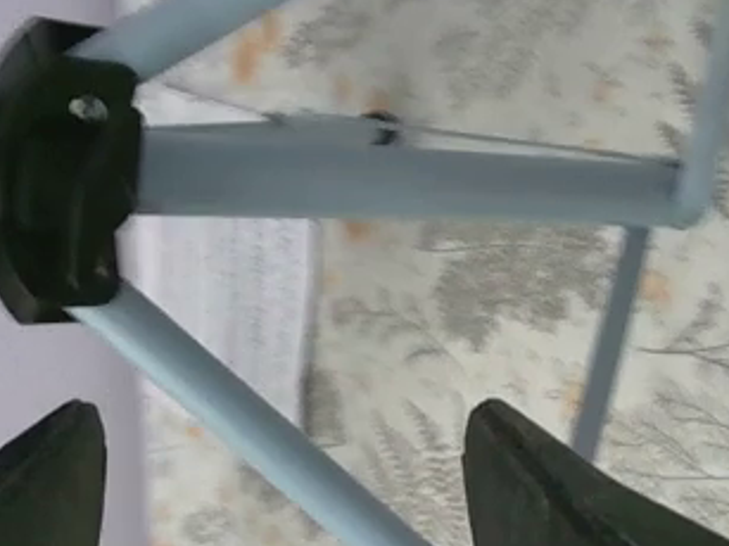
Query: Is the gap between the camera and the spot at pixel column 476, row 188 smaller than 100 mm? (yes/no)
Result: no
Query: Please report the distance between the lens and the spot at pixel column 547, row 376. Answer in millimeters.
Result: roughly 434 mm
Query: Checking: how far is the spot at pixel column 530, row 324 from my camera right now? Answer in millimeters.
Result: roughly 443 mm
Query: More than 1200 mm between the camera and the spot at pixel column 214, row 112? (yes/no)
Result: no
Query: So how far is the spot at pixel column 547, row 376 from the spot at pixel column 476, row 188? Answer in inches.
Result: roughly 7.2 in
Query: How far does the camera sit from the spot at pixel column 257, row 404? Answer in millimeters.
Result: roughly 226 mm
